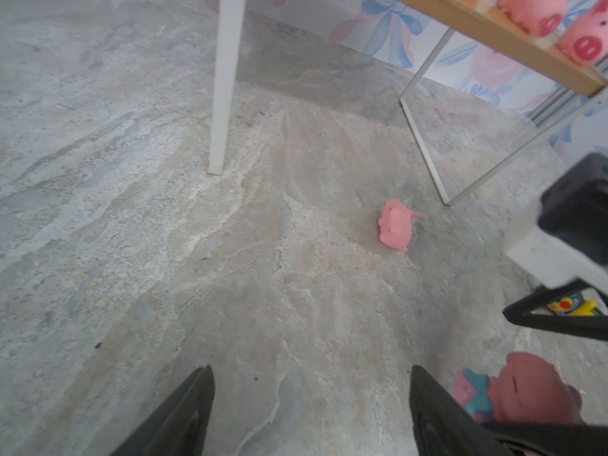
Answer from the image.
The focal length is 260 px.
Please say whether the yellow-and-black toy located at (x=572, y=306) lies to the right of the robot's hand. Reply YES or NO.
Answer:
YES
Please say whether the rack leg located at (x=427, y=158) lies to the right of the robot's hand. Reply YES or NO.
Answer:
YES
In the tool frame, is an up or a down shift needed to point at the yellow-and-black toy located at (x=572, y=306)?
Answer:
Down
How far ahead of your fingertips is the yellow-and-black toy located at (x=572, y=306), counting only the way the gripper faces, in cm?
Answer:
Around 15.0 cm
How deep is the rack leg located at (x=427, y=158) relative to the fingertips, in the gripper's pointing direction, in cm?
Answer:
Around 30.7 cm
